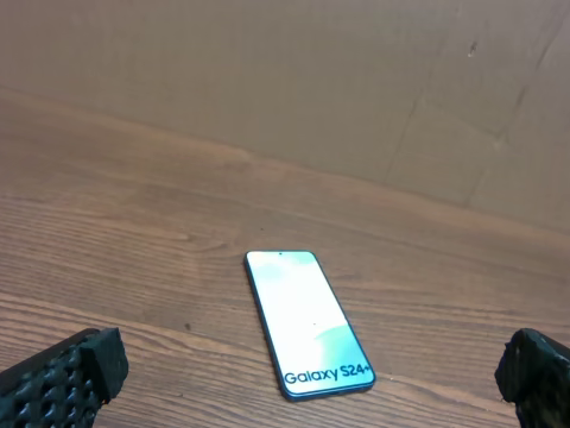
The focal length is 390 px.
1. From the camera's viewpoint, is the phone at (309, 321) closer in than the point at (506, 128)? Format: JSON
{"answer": true}
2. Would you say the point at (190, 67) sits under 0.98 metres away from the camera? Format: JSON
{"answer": true}
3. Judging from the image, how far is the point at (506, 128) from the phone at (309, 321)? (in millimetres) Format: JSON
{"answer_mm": 460}
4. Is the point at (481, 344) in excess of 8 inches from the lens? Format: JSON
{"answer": true}
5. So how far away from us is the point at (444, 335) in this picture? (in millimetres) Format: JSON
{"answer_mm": 357}
